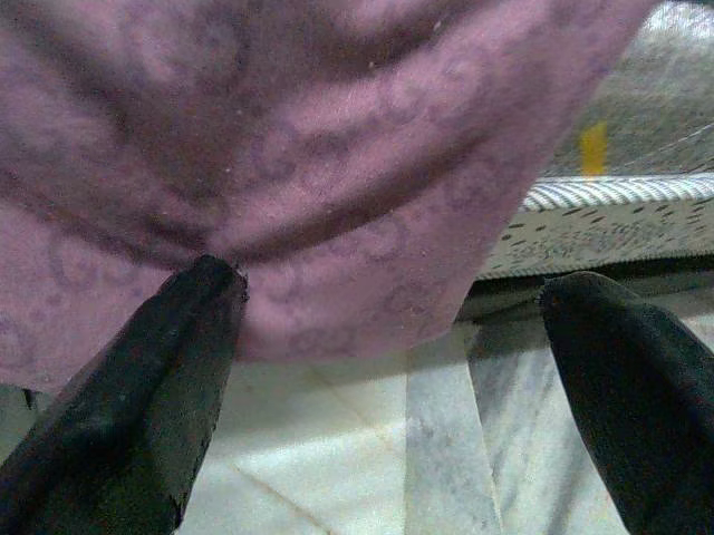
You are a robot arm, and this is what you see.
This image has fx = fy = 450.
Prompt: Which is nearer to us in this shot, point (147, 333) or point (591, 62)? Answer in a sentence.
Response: That's point (147, 333).

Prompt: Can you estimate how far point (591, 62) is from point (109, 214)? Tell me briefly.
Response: Roughly 11.3 centimetres in a straight line.

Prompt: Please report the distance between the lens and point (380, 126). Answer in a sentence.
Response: The depth is 9.2 centimetres.

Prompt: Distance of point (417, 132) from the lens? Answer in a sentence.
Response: That's 9.2 centimetres.

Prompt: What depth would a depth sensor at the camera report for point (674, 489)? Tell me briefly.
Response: Maybe 6.2 centimetres.

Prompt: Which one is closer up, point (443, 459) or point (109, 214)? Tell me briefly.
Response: Going with point (109, 214).

